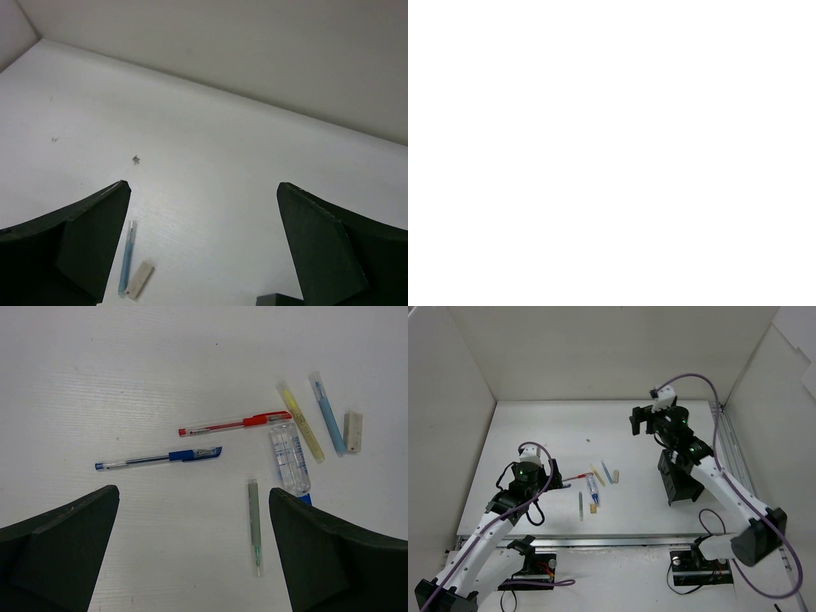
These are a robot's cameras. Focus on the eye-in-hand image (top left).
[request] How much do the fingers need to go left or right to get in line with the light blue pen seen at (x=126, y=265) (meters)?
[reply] left by 0.125 m
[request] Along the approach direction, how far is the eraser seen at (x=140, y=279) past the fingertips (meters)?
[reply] around 0.025 m
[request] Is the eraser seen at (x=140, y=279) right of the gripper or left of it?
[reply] left
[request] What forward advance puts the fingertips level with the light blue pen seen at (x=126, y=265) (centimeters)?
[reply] around 4.8 cm
